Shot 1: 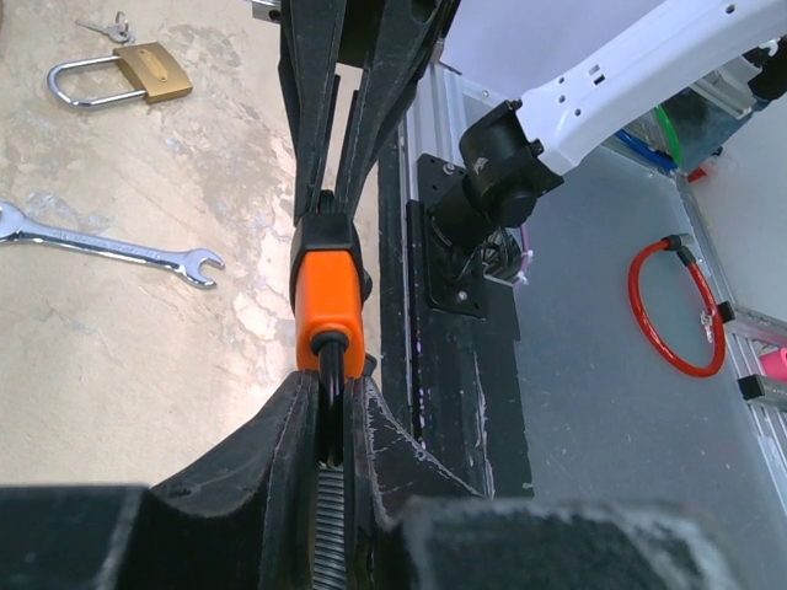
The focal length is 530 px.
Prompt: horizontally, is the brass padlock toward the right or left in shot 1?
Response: left

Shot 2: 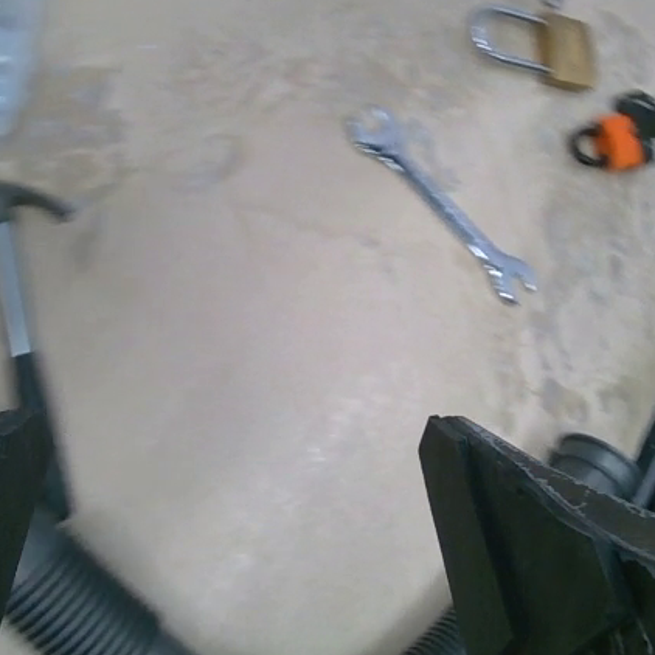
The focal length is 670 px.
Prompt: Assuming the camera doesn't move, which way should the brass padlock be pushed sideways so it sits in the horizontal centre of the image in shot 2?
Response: left

